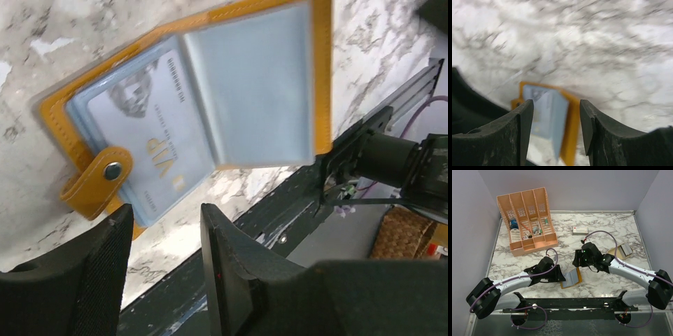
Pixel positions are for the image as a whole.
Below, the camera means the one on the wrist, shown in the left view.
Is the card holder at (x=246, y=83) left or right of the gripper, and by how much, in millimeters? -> 44 mm right
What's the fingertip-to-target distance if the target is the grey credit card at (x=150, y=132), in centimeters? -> 4.2 cm
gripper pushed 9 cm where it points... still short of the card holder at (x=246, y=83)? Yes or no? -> No
